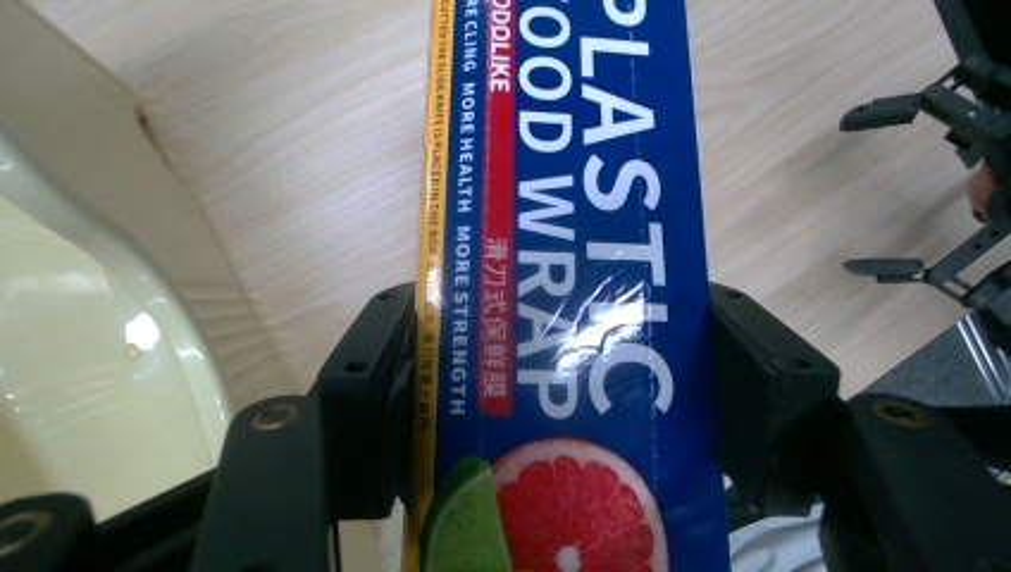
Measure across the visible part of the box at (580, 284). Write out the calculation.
Actual size ≈ 5.2 cm
Endpoints: (418, 284), (706, 284)
Apparent size = 706 - 418 = 288 px
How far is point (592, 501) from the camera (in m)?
0.082
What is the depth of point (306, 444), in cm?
6.1
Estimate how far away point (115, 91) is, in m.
0.260
